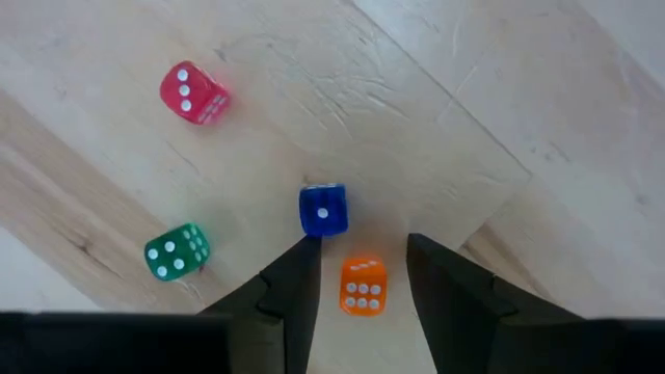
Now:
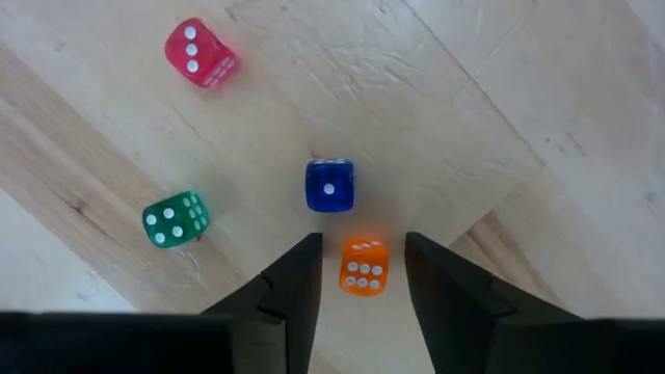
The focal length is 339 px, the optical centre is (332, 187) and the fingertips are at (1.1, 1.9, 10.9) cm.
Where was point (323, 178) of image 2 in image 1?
[317, 202]
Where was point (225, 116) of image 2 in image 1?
[221, 151]
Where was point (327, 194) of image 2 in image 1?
[321, 218]
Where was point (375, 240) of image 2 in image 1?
[372, 260]
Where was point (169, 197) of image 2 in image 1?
[170, 231]
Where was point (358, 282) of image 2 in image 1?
[358, 302]
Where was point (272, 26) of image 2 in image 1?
[260, 63]
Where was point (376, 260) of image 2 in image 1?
[374, 279]
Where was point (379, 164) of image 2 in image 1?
[372, 185]
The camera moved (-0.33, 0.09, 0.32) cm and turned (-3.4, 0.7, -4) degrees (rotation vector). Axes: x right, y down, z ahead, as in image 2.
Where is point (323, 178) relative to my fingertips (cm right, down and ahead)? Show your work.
Match in image 1: (317, 202)
Lens distortion: small, but the point shifts too little to triangulate reliably
Depth ~ 9.5 cm
Right of the camera = (x - centre x) * depth / focal length = (323 - 332) * 9.5 / 339 = -0.3 cm
Down from the camera = (y - centre y) * depth / focal length = (178 - 187) * 9.5 / 339 = -0.3 cm
From the fingertips = (right, down, depth) - fingertips = (-0.3, -0.3, 9.5) - (1.1, 1.9, 10.9) = (-1.4, -2.2, -1.4) cm
Between the fingers? no
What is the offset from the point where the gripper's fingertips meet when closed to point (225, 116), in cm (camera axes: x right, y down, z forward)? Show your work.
Match in image 1: (221, 151)
Lens distortion: small
With the camera's turn undone = (221, 151) rotated by (3.4, -0.7, 4) degrees = (219, 122)
Shift in x = 219 - 225 = -6 px, too small to triangulate
Depth ~ 10.4 cm
Right of the camera = (x - centre x) * depth / focal length = (225 - 332) * 10.4 / 339 = -3.3 cm
Down from the camera = (y - centre y) * depth / focal length = (116 - 187) * 10.4 / 339 = -2.2 cm
From the fingertips = (right, down, depth) - fingertips = (-3.3, -2.2, 10.4) - (1.1, 1.9, 10.9) = (-4.4, -4.1, -0.5) cm
Between the fingers? no
